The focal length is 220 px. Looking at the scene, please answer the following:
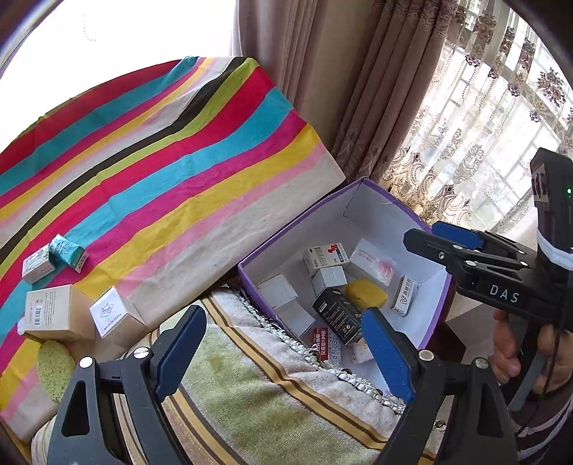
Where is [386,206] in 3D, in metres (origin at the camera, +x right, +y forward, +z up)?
(0.200, 0.387, 0.079)

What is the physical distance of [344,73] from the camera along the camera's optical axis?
2.252ft

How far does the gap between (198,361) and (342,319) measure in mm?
209

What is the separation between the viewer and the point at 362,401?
0.383ft

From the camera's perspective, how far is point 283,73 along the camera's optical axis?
1.329 feet

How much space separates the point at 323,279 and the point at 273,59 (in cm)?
47.7

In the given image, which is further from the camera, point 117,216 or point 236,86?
point 236,86

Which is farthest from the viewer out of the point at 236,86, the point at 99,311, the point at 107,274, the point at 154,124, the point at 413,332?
the point at 154,124

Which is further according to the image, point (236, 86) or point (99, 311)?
point (236, 86)

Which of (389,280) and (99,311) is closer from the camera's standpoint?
(99,311)

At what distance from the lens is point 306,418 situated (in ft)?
0.332

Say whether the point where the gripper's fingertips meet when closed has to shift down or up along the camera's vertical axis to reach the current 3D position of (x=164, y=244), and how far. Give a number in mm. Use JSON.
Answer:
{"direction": "up", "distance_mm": 39}

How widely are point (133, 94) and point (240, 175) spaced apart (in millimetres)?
460

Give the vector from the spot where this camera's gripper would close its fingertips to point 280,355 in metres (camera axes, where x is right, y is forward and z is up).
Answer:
(-0.001, 0.022, -0.046)

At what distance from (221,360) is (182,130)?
0.464 meters

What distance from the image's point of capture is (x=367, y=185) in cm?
38.1

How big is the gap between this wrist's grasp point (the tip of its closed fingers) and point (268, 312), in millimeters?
102

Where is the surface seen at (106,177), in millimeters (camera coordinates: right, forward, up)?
(-325, 296, 129)

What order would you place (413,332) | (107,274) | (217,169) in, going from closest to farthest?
(107,274) < (413,332) < (217,169)

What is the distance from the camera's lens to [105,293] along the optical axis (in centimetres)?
16.3

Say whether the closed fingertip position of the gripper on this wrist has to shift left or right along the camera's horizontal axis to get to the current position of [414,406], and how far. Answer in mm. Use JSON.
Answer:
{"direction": "right", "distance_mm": 40}

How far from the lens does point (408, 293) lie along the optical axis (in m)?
0.374

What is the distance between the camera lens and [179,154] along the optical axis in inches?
13.78

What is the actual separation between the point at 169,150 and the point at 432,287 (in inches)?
22.08

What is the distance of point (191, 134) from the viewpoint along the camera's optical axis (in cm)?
39.3

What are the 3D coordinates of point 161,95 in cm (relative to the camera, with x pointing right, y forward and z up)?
(-33.0, 42.9, 41.7)

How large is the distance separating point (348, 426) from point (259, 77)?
534 mm
